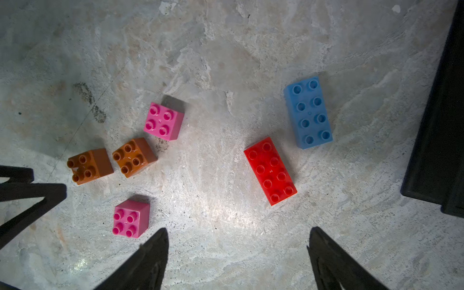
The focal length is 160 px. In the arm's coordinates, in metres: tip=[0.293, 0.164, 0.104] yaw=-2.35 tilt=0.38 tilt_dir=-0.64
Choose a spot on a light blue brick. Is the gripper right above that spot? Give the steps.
Light blue brick: at (303, 93)
Where the gripper would land: (242, 181)
Offset right in the picture ≈ 0.061 m
Offset up in the picture ≈ 0.091 m
Picture right, in the arm's axes = (cos(yaw), sin(yaw)) = (cos(-2.35), sin(-2.35)) = (-0.703, -0.711)
Picture up, in the arm's axes = (-sin(yaw), cos(yaw)) = (0.711, -0.703)
Move = offset right * picture right + offset up * picture up = 0.061 * (-0.703, -0.711) + 0.091 * (0.711, -0.703) = (0.022, -0.107) m
Target = tip + move = (0.293, 0.164) + (0.022, -0.107) = (0.315, 0.057) m
Length of the move = sqrt(0.022^2 + (-0.107)^2) = 0.109 m
Lined up (within 0.02 m)? 0.109 >= 0.02, so no
